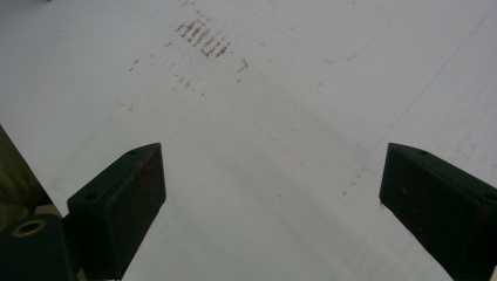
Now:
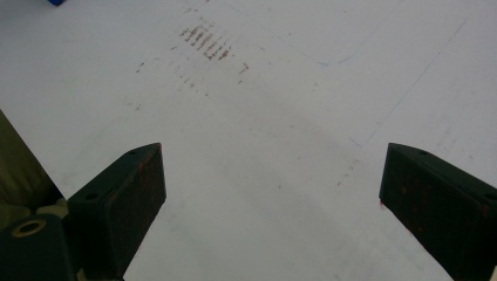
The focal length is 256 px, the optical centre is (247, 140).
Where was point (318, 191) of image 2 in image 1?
[321, 201]
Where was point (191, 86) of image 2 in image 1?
[187, 85]
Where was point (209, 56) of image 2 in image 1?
[206, 53]
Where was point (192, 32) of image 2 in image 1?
[189, 27]
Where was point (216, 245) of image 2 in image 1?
[210, 258]
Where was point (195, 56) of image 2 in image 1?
[191, 53]
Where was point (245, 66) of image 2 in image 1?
[244, 63]
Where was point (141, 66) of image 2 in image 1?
[134, 63]
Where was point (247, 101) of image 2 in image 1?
[246, 101]
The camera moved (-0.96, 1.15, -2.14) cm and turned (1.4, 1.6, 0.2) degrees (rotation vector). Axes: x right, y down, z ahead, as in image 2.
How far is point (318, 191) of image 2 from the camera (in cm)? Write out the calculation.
Same point in image 1: (321, 201)
Lens distortion: small
With the camera's turn undone = (321, 201) rotated by (-1.4, -1.6, -0.2) degrees = (314, 207)
Shift in y = 207 − 191 = 16 px
Pixels from centre = 207 − 140 = 67 px
Depth = (focal length × move down − pixels from centre × move ahead) / shift = (256 × 1.15 − 67 × (-2.14)) / 16 = (294.4 − (-143.38)) / 16 = 437.78 / 16 = 27.4 cm
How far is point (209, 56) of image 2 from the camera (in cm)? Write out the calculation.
Same point in image 1: (206, 53)
Lens distortion: small
With the camera's turn undone = (206, 53) rotated by (-1.4, -1.6, -0.2) degrees = (199, 60)
Shift in x = 199 − 209 = -10 px
Pixels from centre = 199 − 247 = -48 px
Depth = (focal length × move right − pixels from centre × move ahead) / shift = (256 × (-0.96) − (-48) × (-2.14)) / (-10) = (-245.76 − 102.72) / (-10) = -348.48 / (-10) = 34.8 cm
